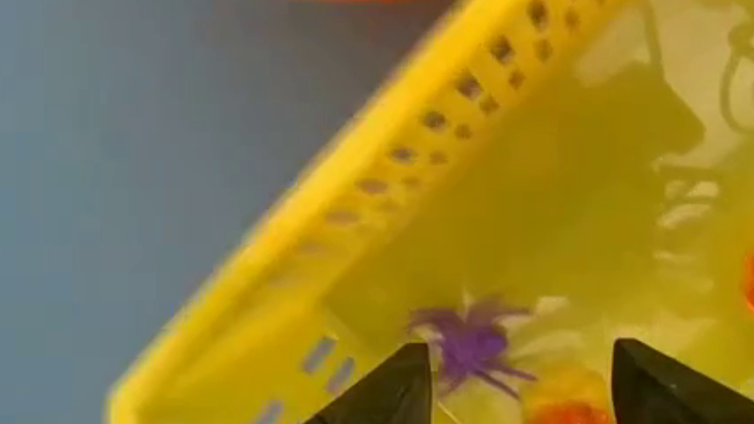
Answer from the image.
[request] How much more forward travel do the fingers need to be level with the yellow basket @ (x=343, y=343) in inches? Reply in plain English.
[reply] About 1.0 inches along the axis.
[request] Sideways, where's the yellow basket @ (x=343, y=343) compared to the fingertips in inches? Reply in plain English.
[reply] 1.5 inches left, roughly.
